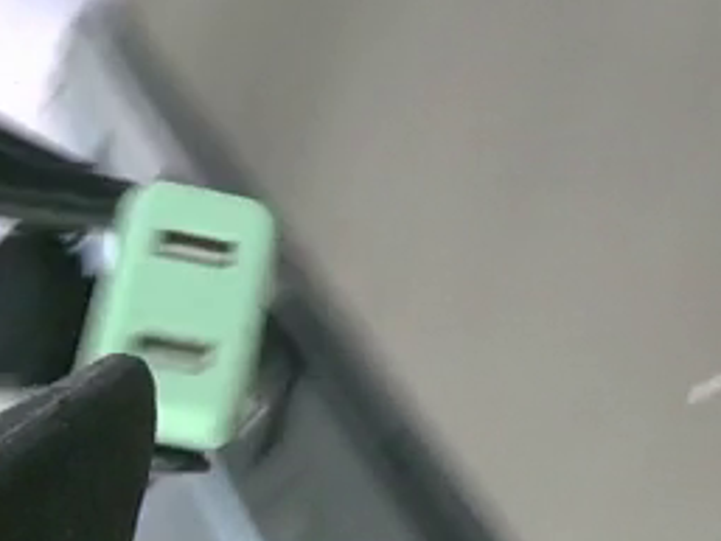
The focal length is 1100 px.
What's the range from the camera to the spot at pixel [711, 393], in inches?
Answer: 14.1
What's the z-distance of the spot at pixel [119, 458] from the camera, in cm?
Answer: 14.0
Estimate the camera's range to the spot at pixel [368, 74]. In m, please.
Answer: 0.526
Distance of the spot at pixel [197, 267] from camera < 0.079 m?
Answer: no
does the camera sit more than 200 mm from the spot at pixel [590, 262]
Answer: yes
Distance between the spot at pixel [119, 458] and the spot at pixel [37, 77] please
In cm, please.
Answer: 78.9
